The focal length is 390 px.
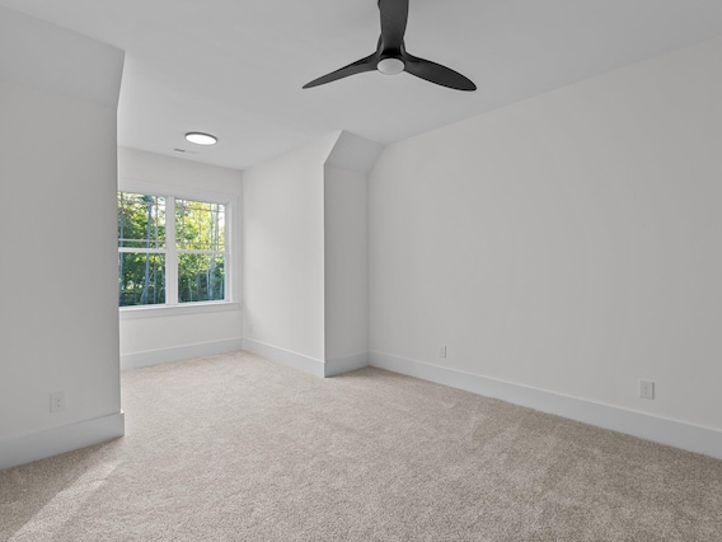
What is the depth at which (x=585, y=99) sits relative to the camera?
2795mm

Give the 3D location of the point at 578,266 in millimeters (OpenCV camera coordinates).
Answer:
(1646, -35, 2864)

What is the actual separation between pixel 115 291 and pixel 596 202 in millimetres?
3447

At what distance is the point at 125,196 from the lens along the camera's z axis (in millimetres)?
4577

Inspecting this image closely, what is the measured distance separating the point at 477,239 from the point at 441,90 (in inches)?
51.1

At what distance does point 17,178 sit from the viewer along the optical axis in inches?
92.0

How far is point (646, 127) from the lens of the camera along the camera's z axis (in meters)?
2.53

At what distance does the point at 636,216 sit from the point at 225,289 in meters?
4.76

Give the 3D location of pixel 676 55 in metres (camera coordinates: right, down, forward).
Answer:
(2.00, -1.37, 2.39)

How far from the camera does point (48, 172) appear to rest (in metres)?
2.44

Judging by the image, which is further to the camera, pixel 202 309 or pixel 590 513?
pixel 202 309

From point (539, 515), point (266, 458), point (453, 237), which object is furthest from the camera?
point (453, 237)

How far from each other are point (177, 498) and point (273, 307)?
296 centimetres

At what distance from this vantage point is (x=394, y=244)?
4.22 meters

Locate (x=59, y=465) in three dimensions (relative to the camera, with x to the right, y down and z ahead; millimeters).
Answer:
(-1752, 1127, 2326)

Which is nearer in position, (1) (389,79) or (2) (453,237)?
(1) (389,79)

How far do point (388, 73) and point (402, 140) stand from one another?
2.19m

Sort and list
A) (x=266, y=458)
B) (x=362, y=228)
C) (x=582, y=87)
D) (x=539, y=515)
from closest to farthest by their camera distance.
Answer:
(x=539, y=515)
(x=266, y=458)
(x=582, y=87)
(x=362, y=228)

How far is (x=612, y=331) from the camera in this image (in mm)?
2706

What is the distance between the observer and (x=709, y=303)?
231cm

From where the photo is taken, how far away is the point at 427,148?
3.87 meters

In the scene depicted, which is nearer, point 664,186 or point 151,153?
point 664,186

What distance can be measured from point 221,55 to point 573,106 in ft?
8.26
